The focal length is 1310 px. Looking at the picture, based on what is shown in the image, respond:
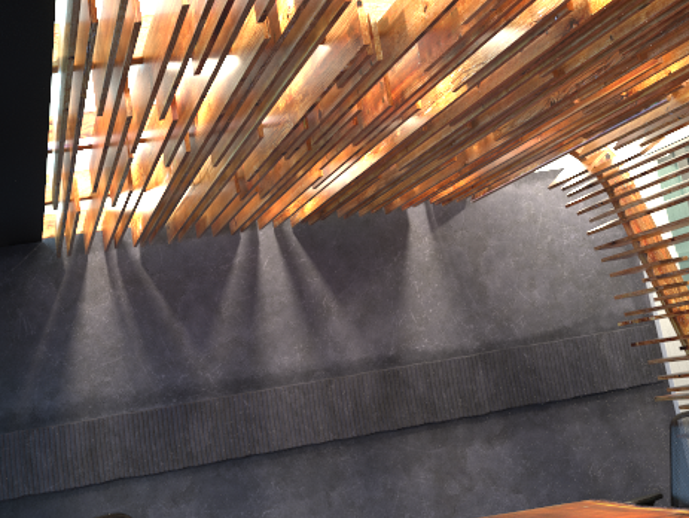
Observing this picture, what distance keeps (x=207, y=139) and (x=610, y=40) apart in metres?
1.93

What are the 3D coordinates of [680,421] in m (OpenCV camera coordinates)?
(1.95, 0.92, 7.94)

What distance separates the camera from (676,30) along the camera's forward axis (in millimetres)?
5750

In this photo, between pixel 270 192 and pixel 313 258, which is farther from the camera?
pixel 313 258

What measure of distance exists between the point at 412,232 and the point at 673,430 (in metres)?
3.16

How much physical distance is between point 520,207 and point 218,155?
451 centimetres

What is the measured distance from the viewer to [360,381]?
10.3m

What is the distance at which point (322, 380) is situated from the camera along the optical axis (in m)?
10.2

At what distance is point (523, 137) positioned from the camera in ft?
26.3

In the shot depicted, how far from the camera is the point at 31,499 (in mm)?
9684

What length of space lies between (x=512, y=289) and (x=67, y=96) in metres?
6.31

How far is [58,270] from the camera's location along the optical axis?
390 inches

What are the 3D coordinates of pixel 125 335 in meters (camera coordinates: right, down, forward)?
(-1.63, 0.56, 9.96)

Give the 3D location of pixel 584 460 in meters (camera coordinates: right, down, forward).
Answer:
(1.85, 1.52, 10.65)

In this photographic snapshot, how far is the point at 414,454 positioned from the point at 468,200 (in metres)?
2.02

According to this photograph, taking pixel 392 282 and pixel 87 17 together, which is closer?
pixel 87 17

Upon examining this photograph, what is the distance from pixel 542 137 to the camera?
8093 mm

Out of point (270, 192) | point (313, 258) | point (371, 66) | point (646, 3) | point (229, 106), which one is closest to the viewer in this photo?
point (646, 3)

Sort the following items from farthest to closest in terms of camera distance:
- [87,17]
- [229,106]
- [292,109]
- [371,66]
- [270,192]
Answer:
[270,192] > [292,109] > [229,106] > [371,66] > [87,17]

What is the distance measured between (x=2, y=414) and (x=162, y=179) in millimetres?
3049

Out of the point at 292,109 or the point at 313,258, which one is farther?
the point at 313,258

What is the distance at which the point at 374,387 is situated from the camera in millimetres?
10312

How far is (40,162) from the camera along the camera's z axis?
6717 millimetres
